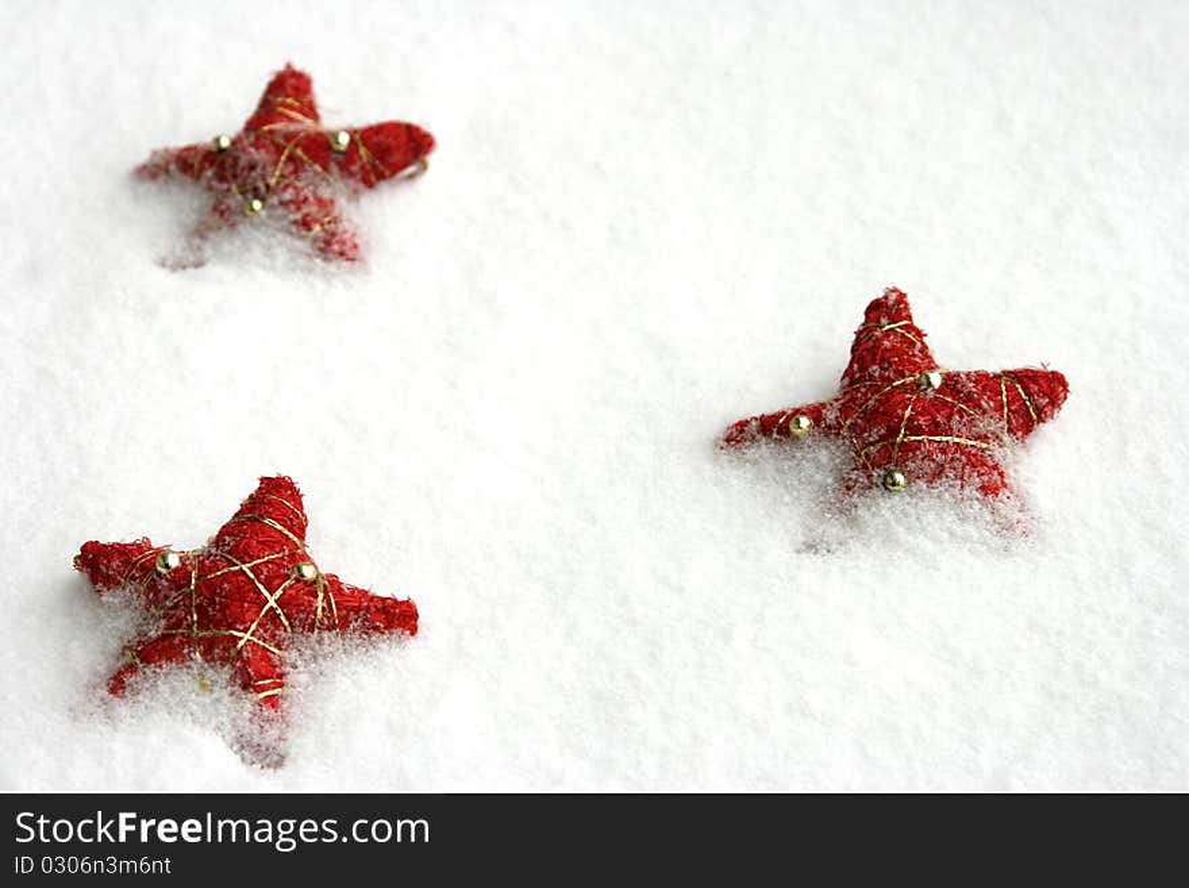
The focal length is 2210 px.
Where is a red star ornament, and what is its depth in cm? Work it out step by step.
Pixel: (916, 410)
Edge pixels: (735, 423), (1054, 415)
Span in the image = √((1054 - 735)² + (423 - 415)²) = 319 px
True span ≈ 5.5 cm
Distance = focal length × true span / span in the image = 2210 × 5.5 / 319 = 38.1 cm
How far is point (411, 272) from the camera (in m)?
0.42
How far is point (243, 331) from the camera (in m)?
0.41
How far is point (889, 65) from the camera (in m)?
0.45
